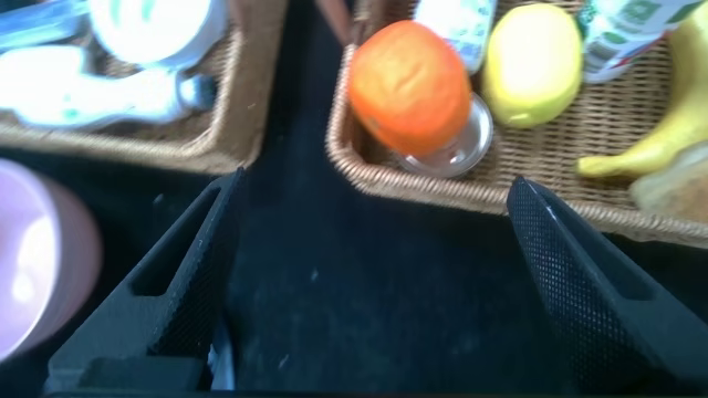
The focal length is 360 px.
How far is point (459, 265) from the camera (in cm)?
27.2
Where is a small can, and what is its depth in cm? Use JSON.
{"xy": [639, 17], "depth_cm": 18.9}
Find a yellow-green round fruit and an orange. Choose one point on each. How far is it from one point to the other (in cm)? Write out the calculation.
Yellow-green round fruit: pixel (532, 73), depth ≈ 22.1 cm
Orange: pixel (409, 81), depth ≈ 18.4 cm
Offset across the image ≈ 8.4 cm
Depth offset = 22.1 - 18.4 = 3.7 cm
Total distance = √(offset across the image² + depth offset²) = √(8.4² + 3.7²) = 9.2 cm
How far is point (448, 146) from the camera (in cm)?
23.9
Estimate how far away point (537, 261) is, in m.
0.107
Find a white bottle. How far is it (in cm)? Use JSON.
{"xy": [58, 97], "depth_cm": 30.0}
